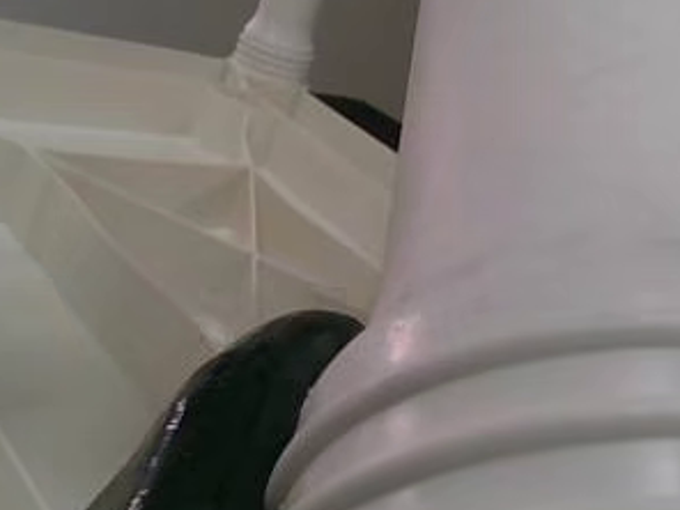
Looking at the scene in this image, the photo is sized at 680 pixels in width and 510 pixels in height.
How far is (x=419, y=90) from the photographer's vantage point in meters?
0.087

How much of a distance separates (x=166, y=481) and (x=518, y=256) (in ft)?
0.093

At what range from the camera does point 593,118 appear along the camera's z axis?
0.070 metres

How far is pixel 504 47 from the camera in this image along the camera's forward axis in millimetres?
79

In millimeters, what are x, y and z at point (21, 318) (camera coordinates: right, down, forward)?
(-99, 20, 316)

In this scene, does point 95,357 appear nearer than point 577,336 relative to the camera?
No

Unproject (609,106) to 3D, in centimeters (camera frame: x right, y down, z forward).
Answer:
(2.1, -1.2, 7.1)

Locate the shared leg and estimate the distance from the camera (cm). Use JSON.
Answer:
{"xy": [561, 159], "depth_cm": 6.8}

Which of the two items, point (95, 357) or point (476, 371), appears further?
point (95, 357)

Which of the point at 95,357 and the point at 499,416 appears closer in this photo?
the point at 499,416

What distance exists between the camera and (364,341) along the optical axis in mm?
64

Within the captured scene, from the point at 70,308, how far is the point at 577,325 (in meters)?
0.297

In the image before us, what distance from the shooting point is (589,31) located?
0.256ft

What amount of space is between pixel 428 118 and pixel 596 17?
1.7cm

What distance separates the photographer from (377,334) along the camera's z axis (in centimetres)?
6.4

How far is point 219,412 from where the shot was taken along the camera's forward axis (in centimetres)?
7.2

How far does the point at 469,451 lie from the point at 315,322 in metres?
0.025

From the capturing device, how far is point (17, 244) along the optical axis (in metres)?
0.368
